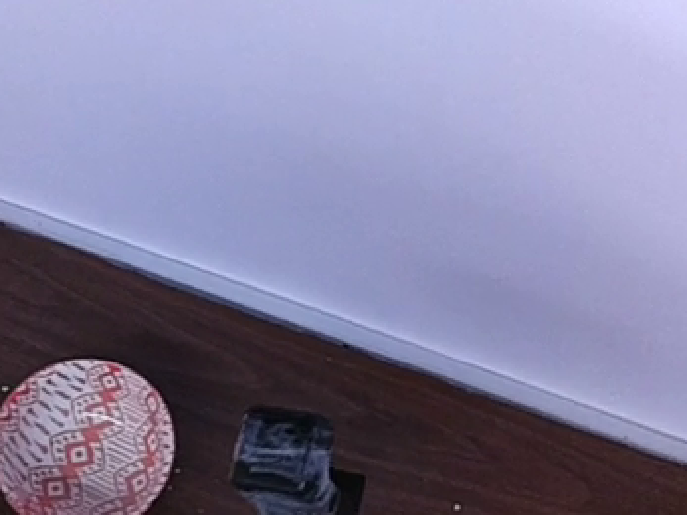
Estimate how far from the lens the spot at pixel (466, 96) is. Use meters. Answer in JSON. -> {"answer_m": 0.375}
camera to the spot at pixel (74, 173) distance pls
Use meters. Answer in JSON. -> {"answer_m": 0.513}
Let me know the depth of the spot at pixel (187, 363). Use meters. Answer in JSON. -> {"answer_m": 0.486}
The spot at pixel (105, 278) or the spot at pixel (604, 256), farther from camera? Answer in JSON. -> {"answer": "spot at pixel (105, 278)"}
